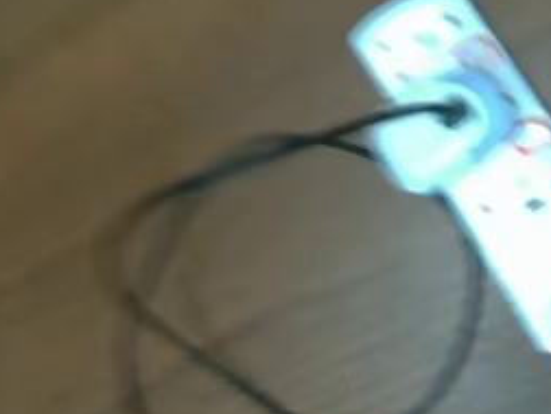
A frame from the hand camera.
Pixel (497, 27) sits 405mm from the camera.
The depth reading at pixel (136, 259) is 500mm.
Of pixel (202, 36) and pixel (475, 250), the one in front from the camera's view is pixel (475, 250).
